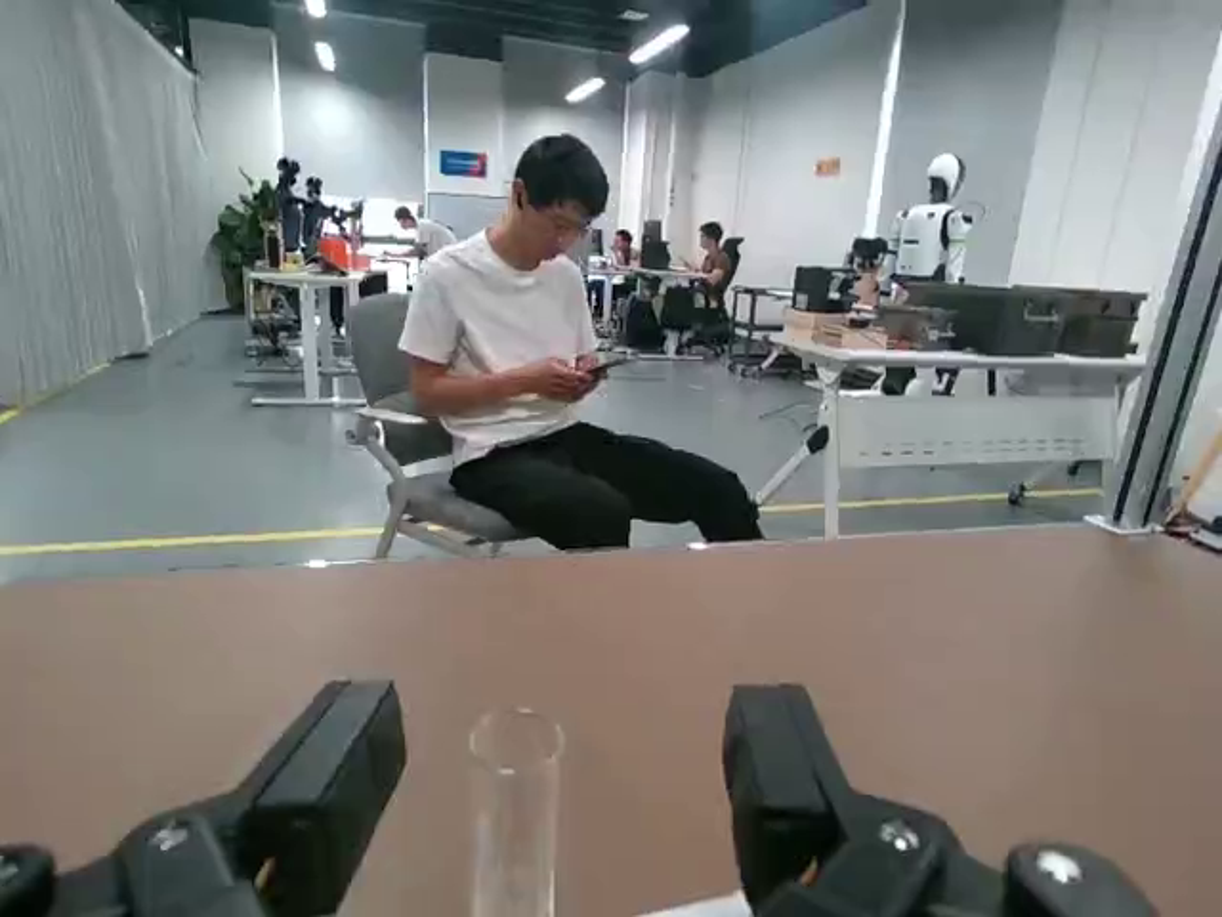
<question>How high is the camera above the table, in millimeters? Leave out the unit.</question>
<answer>283</answer>
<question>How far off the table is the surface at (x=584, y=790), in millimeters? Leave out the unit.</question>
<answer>0</answer>
